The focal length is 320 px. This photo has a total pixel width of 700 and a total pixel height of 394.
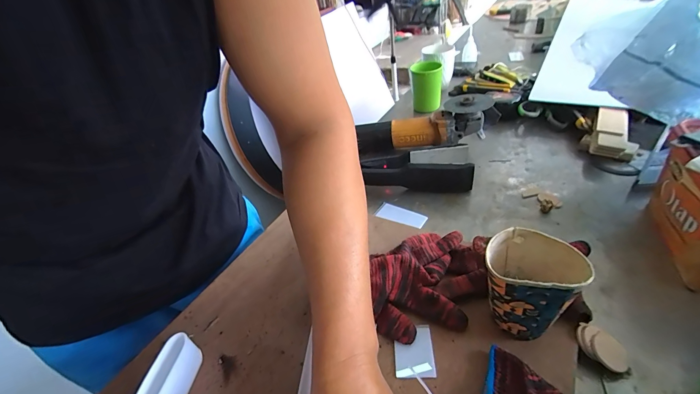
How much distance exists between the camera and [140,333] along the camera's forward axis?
0.457 m

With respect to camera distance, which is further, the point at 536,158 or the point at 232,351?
the point at 536,158

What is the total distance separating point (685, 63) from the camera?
16.65 inches

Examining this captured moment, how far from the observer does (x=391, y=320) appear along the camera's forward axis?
1.135 ft

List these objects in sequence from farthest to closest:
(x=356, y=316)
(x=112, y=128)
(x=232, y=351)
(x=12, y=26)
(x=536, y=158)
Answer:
1. (x=536, y=158)
2. (x=232, y=351)
3. (x=356, y=316)
4. (x=112, y=128)
5. (x=12, y=26)

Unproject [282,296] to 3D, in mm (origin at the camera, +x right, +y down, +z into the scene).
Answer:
(-87, 127, 409)

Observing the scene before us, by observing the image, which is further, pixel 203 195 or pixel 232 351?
pixel 203 195

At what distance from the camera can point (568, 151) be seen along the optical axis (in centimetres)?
58.9

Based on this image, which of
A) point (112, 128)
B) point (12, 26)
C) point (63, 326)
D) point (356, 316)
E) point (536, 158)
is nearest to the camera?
point (12, 26)

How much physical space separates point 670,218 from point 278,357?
495 mm

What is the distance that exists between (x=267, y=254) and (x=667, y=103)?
2.051ft

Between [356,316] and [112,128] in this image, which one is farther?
[356,316]

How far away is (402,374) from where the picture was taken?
1.033ft

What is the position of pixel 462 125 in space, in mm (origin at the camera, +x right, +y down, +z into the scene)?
(208, -132, 589)

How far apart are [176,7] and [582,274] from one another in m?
0.373

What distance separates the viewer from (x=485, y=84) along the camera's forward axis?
2.551ft

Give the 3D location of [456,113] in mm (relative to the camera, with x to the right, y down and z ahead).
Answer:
(197, -154, 587)

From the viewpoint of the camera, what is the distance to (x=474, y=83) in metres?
0.792

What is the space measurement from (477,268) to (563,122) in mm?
427

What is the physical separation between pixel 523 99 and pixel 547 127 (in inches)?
2.90

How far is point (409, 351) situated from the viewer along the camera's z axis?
12.97 inches

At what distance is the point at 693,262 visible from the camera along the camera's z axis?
35.0 cm

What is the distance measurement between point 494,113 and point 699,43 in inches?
11.92
